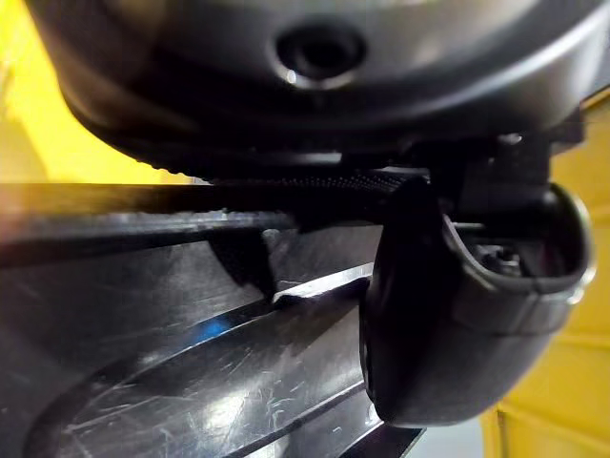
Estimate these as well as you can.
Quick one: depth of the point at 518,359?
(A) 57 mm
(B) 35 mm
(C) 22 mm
(A) 57 mm

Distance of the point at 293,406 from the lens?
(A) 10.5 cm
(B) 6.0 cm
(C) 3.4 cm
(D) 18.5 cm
(A) 10.5 cm

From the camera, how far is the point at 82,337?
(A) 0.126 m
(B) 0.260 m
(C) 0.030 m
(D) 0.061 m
(D) 0.061 m

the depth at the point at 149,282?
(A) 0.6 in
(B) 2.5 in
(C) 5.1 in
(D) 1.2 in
(B) 2.5 in

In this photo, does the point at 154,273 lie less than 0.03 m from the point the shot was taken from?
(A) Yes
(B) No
(B) No

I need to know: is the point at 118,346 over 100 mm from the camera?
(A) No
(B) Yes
(A) No

